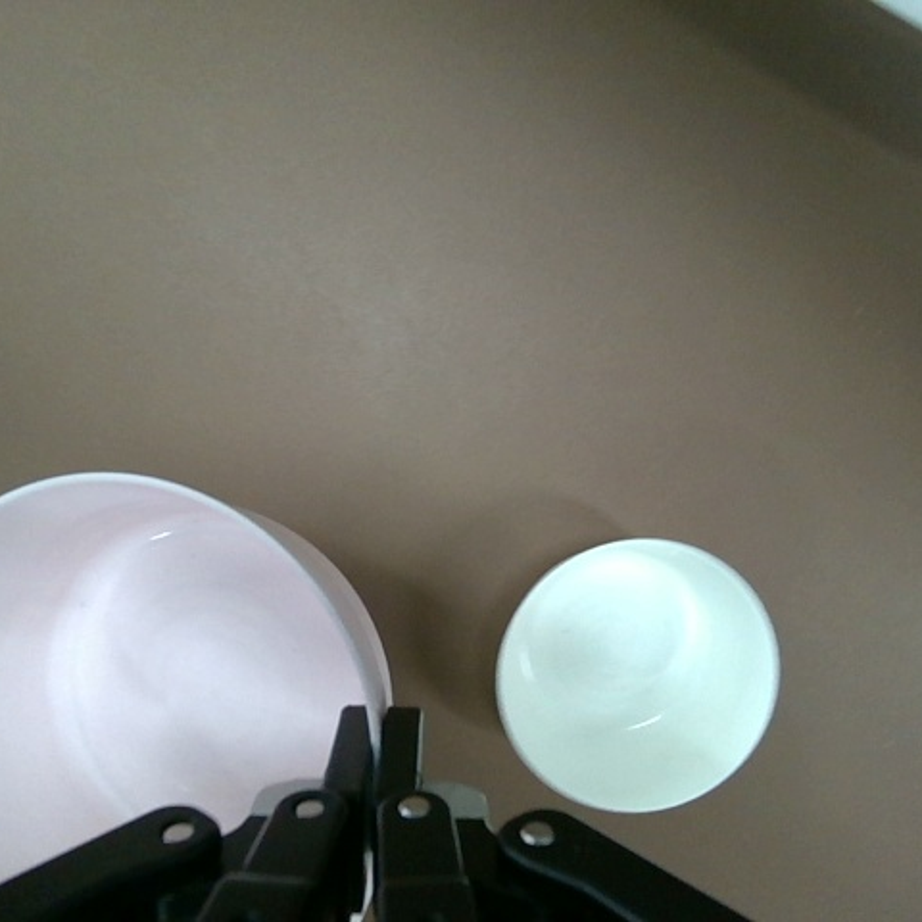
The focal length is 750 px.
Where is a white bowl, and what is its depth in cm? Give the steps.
Pixel: (636, 671)
Opposite edges: (496, 677), (778, 677)
Size in pixels = 778 - 496 = 282 px
Actual size ≈ 12.4 cm
Depth = focal length * actual size / size in pixels = 750 * 12.4 / 282 = 33.0 cm
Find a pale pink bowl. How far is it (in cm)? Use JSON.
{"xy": [114, 671], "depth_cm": 20.7}
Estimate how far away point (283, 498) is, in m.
0.35
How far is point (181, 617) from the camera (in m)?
0.21
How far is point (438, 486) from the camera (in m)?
0.35
